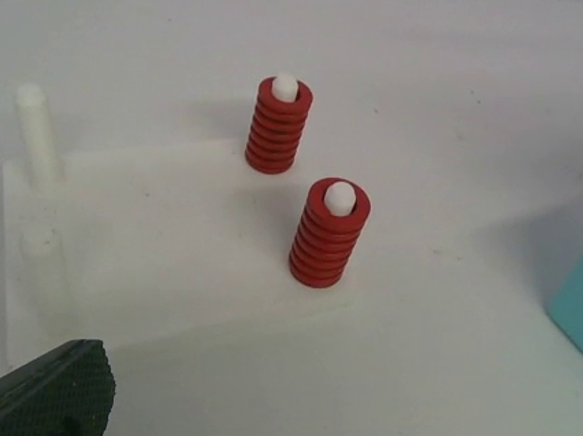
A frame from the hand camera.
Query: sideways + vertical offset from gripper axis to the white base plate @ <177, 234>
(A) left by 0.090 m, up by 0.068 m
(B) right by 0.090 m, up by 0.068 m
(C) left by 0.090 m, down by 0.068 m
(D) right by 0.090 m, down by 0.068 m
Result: (C)
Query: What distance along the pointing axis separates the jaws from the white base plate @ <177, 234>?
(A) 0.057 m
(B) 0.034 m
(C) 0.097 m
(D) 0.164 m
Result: (D)
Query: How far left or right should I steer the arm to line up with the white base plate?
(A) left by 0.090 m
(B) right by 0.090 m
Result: (A)
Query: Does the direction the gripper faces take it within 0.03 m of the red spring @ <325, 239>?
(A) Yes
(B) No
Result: (B)
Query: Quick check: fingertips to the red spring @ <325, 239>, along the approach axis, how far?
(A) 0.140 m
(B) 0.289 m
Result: (A)
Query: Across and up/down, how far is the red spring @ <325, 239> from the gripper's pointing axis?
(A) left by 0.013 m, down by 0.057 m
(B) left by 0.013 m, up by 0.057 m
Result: (A)
